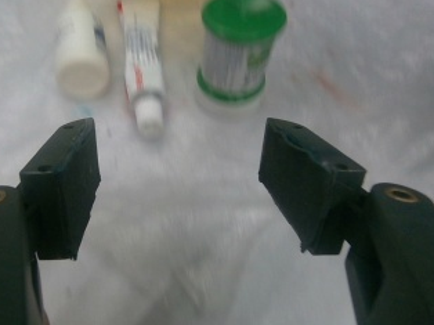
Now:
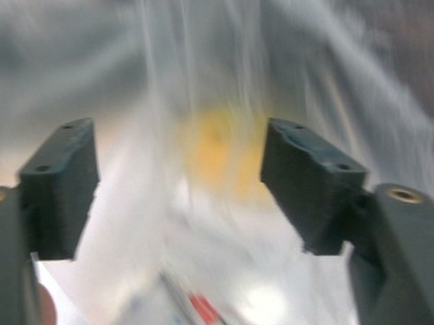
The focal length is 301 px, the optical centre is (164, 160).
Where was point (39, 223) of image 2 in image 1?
on the gripper
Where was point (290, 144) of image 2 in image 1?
on the gripper
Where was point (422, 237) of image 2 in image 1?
on the gripper
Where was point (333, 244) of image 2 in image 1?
on the gripper
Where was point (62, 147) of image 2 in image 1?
on the gripper
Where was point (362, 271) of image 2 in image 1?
on the gripper
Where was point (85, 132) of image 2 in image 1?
on the gripper
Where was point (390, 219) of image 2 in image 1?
on the gripper
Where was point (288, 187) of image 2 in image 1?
on the gripper
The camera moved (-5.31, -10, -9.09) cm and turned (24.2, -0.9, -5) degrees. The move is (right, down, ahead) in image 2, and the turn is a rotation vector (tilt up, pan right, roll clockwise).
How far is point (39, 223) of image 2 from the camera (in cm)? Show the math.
Match in image 1: it moves with the camera, so can't triangulate
Depth by eye: about 8.0 cm
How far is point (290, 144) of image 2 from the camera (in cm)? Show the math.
Match in image 1: it moves with the camera, so can't triangulate
Depth by eye: about 9.6 cm
